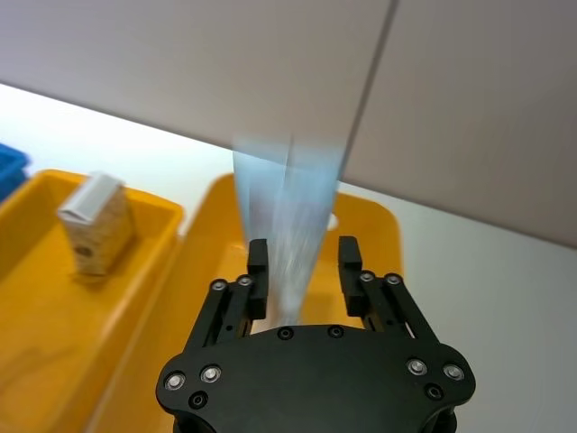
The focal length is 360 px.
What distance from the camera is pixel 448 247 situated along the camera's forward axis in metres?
0.512

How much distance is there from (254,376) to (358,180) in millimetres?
501

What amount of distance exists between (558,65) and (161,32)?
480 mm

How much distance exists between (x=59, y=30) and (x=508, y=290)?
2.430 ft

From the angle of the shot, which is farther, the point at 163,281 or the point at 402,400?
the point at 163,281

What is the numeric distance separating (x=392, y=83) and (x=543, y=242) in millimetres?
353

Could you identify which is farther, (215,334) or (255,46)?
(255,46)

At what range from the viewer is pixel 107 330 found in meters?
0.296

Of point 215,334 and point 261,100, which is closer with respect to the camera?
point 215,334

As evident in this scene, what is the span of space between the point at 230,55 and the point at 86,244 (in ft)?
0.994

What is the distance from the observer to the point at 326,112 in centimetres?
50.2

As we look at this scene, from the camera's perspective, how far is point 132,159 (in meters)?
0.535

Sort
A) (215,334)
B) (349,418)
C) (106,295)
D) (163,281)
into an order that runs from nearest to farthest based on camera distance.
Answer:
(349,418) → (215,334) → (163,281) → (106,295)

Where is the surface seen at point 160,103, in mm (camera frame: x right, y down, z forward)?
(-207, -181, 566)

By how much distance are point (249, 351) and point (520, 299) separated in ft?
1.580

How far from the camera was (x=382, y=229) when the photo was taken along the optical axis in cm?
39.0

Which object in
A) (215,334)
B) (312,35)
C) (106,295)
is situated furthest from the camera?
(312,35)

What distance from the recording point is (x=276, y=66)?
0.471 metres

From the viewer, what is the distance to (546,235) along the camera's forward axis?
1.819ft

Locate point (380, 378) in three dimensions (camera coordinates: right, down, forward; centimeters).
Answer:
(2.7, 4.7, 10.3)

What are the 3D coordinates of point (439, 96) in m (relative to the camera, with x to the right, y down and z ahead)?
(0.187, -0.148, 0.440)

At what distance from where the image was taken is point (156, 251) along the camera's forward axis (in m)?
0.355

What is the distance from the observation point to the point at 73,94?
601 mm
